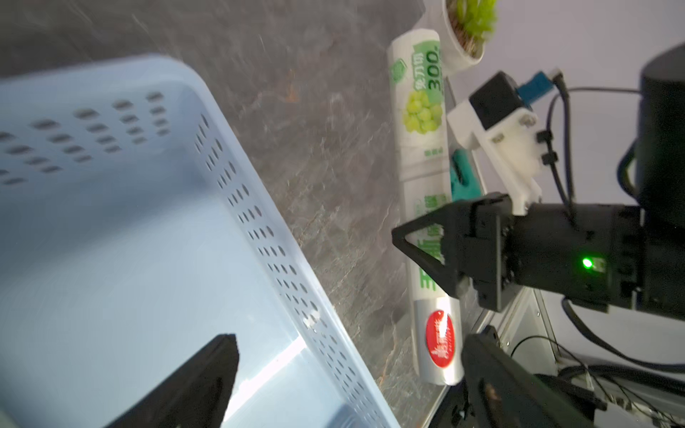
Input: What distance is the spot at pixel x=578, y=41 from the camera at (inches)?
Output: Seen from the camera, the spot at pixel x=578, y=41 lies at a depth of 14.0 inches.
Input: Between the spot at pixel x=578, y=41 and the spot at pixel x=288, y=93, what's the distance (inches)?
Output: As the crow flies, the spot at pixel x=578, y=41 to the spot at pixel x=288, y=93 is 17.2 inches.
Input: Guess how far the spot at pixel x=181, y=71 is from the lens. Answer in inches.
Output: The estimated depth of the spot at pixel x=181, y=71 from the camera is 5.0 inches.
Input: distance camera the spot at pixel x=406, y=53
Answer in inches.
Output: The z-distance from the camera to the spot at pixel x=406, y=53 is 7.9 inches.
